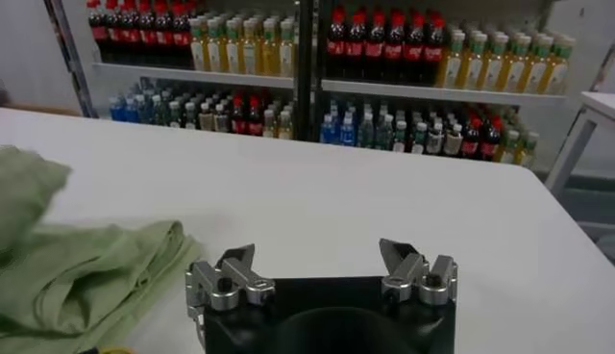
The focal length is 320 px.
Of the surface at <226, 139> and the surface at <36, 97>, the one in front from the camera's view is the surface at <226, 139>.
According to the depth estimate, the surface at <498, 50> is 1094 millimeters from the camera.
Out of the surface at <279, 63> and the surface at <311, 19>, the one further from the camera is the surface at <279, 63>.
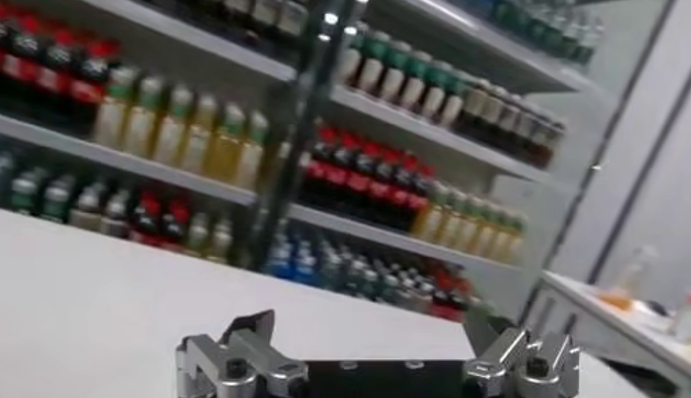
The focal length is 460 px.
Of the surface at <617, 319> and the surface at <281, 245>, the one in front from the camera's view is the surface at <617, 319>.
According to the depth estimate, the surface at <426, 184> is 1470 millimeters from the camera.
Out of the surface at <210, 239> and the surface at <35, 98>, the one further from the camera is the surface at <210, 239>.
